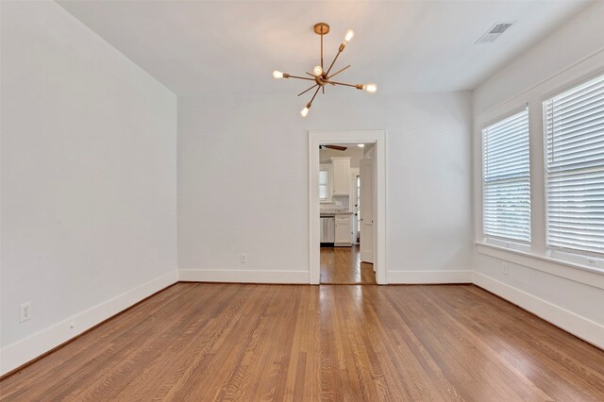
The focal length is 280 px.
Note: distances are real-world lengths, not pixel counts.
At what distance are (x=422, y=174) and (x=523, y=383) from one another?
2.76 meters

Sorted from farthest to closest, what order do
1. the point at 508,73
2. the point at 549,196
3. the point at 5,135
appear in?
the point at 508,73 → the point at 549,196 → the point at 5,135

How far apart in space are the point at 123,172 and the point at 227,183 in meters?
1.41

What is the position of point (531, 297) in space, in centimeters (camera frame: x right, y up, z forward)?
(242, -102, 292)

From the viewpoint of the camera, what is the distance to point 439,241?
13.3 ft

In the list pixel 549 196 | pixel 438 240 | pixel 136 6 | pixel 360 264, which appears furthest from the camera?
pixel 360 264

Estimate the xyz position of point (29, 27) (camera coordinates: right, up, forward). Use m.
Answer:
(-2.04, 1.30, 2.08)

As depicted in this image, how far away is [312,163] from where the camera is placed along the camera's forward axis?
13.4ft

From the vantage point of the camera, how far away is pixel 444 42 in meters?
2.81

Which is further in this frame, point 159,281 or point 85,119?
point 159,281

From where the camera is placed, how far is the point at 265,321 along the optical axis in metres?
2.78

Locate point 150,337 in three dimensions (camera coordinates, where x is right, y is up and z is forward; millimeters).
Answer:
(-1339, -1205, 2455)

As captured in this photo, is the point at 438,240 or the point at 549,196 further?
the point at 438,240

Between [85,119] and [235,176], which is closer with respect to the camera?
[85,119]

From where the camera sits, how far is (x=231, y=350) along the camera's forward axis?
2209 mm

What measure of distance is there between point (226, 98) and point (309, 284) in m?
3.03

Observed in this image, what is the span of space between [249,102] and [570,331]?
14.6ft

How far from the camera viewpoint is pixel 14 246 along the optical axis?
6.44 ft

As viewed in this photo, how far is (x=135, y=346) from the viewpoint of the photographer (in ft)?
7.53

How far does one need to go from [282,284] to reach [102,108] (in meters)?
3.03

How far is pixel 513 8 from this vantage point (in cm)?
231

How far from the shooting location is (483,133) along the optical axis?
3803 mm

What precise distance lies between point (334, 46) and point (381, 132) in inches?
61.9
